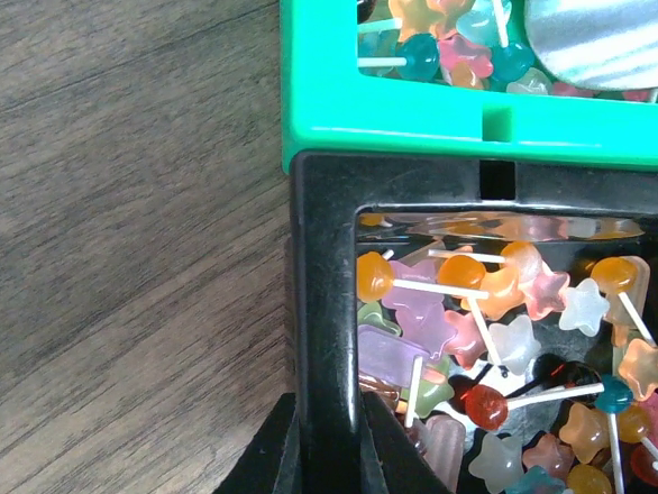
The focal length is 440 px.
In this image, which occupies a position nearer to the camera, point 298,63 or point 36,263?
point 298,63

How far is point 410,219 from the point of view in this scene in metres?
0.086

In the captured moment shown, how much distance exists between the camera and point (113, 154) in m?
0.134

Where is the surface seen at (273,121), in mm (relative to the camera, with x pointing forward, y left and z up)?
(147, 18, 41)

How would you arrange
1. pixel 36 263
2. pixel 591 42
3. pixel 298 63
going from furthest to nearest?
pixel 591 42
pixel 36 263
pixel 298 63

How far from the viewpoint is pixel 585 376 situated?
159 millimetres

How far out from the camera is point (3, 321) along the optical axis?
0.126 metres

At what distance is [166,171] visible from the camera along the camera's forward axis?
0.453 feet

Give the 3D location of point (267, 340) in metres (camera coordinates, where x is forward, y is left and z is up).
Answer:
(0.143, 0.020, -0.031)

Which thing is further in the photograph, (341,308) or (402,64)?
(402,64)

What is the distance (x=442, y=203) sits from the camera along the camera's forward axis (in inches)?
2.91

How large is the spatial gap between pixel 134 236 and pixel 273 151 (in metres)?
0.052

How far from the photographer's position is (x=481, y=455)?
0.152 m

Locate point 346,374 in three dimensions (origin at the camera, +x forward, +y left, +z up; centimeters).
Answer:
(7.2, -0.3, -2.1)

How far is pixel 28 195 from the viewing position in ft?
0.421

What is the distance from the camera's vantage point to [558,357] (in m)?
0.160

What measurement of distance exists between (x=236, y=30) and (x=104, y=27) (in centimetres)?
4.0

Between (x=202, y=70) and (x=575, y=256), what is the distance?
14.6 centimetres

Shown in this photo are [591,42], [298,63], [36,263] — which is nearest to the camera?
[298,63]

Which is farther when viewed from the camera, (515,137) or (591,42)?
(591,42)

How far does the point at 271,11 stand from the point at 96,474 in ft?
0.515

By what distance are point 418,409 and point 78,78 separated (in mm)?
149

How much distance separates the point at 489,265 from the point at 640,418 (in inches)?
3.22
